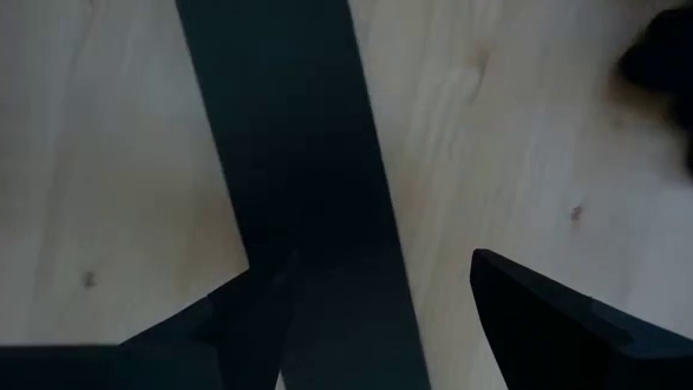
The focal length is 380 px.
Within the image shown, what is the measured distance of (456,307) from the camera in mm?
153

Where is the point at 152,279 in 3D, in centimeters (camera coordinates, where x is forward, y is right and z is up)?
(13.0, -6.6, -2.9)

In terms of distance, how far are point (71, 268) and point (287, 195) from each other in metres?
0.075

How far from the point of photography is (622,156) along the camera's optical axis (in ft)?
0.513

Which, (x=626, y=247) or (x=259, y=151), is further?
(x=626, y=247)

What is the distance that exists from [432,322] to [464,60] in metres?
0.100

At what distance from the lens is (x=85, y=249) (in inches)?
4.91

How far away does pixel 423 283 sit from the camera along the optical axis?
0.149m

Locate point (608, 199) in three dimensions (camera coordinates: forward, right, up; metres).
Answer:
(0.158, 0.108, -0.002)

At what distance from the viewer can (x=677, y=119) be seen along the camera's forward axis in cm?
15.7

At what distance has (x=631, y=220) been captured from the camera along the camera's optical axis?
6.36 inches

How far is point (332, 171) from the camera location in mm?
132

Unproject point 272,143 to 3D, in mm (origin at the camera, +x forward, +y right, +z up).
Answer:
(128, -25, 17)

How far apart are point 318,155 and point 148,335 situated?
8.2 centimetres

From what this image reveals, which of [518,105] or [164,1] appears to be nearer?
[164,1]

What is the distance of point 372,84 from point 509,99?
53 mm

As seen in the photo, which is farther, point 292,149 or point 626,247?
point 626,247

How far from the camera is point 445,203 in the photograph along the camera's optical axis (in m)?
0.145

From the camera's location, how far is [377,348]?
0.143 meters

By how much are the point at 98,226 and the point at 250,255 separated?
0.050m

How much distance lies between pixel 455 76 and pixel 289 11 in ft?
0.202
